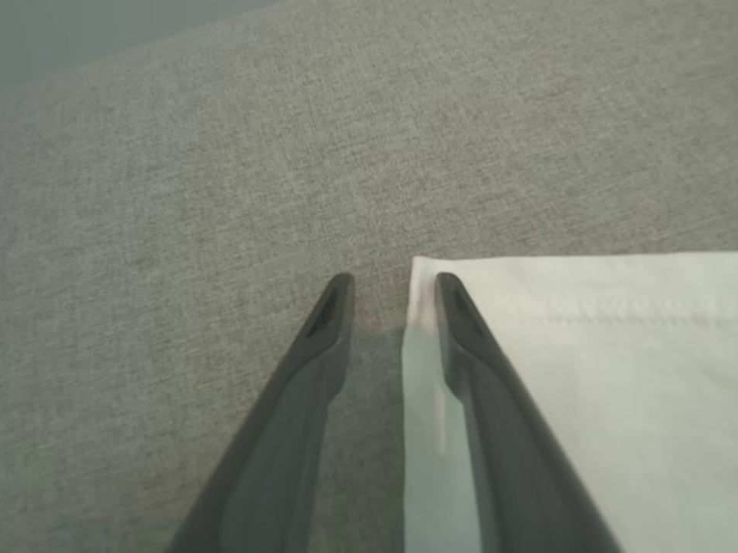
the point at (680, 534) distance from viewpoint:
8.5 centimeters
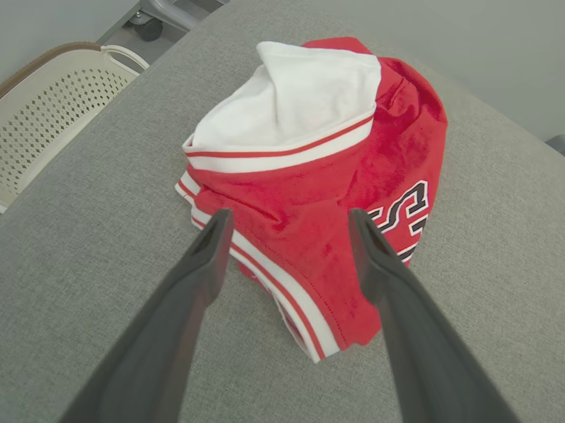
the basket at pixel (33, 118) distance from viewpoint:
46.2 centimeters
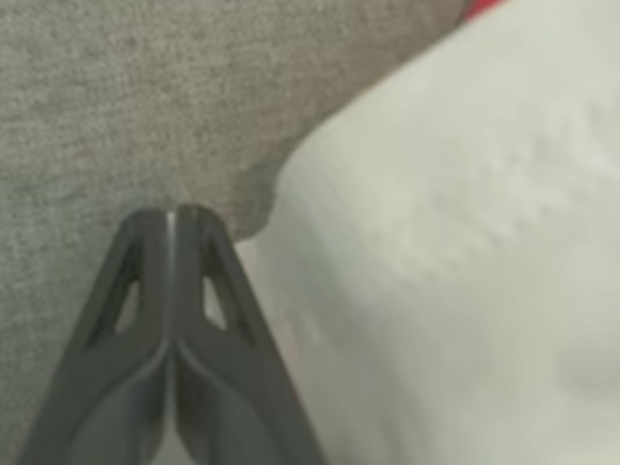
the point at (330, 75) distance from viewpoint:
11.4 centimeters
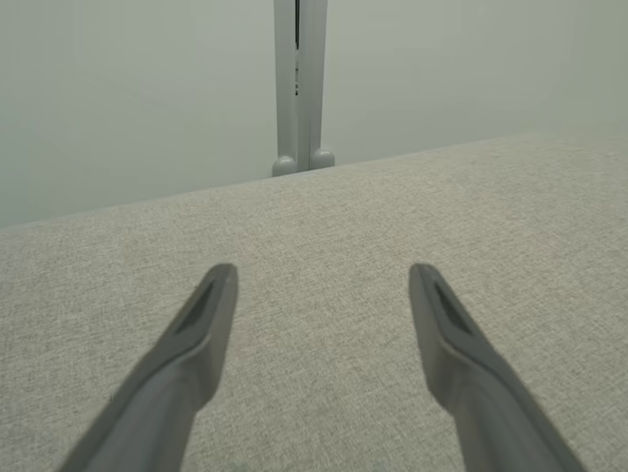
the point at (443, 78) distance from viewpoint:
74.1 centimeters
